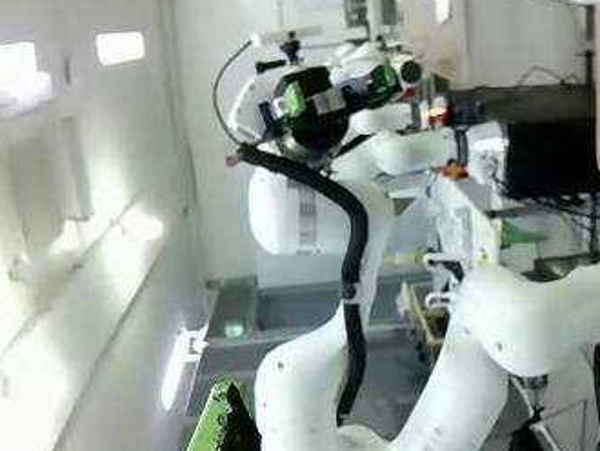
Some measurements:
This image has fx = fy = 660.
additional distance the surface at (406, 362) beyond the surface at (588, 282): 12.9 feet
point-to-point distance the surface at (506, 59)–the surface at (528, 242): 3.5 feet
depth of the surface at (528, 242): 11.0 feet
